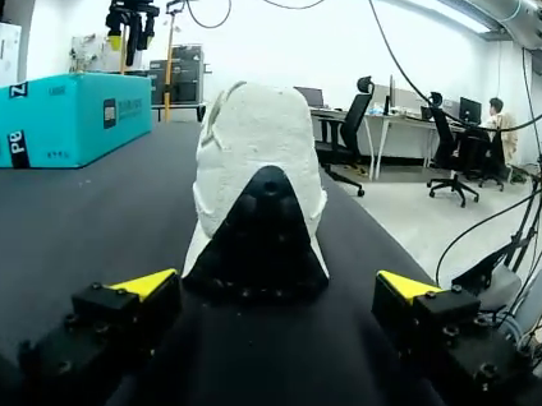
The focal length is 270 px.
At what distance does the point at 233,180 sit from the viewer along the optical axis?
13.4 cm

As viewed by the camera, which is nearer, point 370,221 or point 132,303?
point 132,303

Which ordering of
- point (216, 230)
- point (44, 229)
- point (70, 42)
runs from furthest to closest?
point (70, 42), point (44, 229), point (216, 230)

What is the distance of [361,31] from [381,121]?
3.983 feet

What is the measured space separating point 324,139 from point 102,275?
8.606 ft

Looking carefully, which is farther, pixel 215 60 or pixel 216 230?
pixel 215 60

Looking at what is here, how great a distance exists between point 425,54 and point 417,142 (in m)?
1.299

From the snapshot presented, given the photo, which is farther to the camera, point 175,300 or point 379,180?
point 379,180

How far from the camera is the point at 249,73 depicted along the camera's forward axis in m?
2.885

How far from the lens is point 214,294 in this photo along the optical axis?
15.4 centimetres

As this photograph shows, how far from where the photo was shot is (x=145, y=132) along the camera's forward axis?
66.2 cm

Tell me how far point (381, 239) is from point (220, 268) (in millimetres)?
152

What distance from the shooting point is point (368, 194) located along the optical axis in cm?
253.7

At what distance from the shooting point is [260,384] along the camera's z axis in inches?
3.98

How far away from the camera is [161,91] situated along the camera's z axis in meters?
2.538

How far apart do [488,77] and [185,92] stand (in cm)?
473.6

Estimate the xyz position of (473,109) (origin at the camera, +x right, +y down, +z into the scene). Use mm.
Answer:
(3081, -1353, 3048)

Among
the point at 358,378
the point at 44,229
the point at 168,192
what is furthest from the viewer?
the point at 168,192

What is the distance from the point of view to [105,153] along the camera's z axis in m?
0.446

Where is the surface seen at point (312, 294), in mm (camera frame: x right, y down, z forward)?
(26, 58, 161)

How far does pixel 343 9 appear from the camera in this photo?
263.1 cm

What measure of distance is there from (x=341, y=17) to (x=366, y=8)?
394 mm

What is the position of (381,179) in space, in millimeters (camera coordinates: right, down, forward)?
(1317, -267, 3019)
